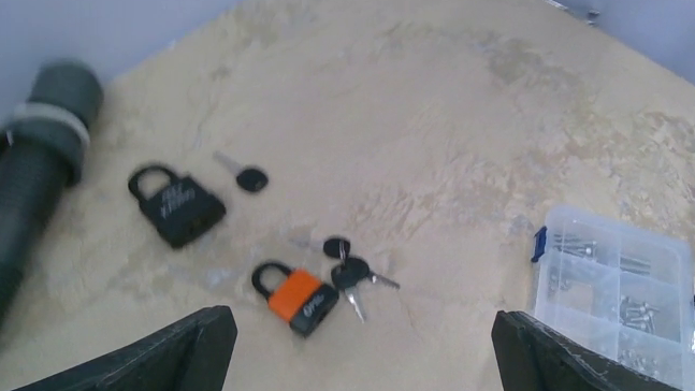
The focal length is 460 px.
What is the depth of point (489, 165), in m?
0.490
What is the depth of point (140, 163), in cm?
43.5
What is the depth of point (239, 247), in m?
0.410
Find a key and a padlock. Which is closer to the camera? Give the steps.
Key: at (251, 179), depth ≈ 43.7 cm
Padlock: at (182, 208), depth ≈ 38.9 cm
Compare the depths: 38.9 < 43.7
Closer to the camera: padlock
